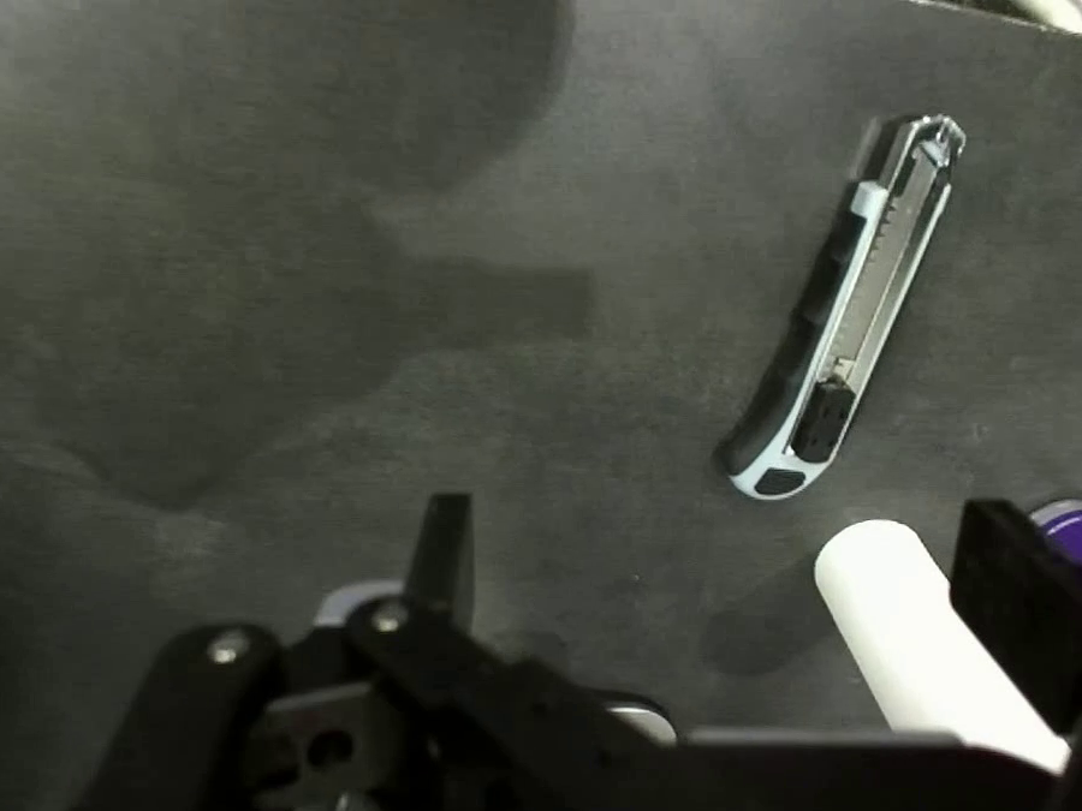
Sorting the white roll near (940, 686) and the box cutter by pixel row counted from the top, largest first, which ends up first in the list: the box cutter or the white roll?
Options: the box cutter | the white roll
the white roll
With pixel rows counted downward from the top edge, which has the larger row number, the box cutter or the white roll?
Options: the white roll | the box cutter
the white roll
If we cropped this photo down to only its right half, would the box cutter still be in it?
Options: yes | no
yes
